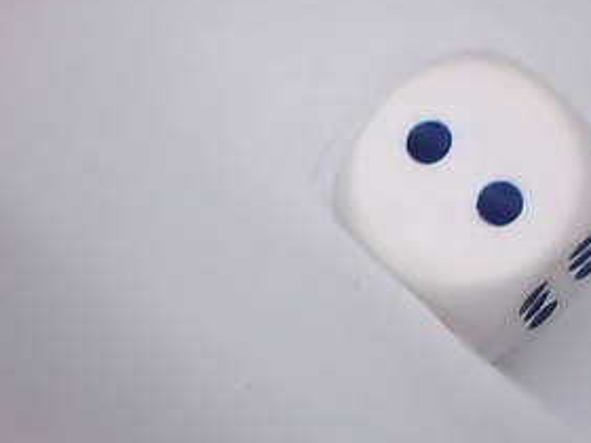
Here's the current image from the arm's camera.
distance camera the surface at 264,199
42.6 cm
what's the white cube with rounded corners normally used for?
It's rolled to get a random number in games.
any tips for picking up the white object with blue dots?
Grip opposite flat sides gently, avoid the rounded corners
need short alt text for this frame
White die with blue pips on a pale surface
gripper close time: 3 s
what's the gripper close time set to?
The gripper close time is 3 s.
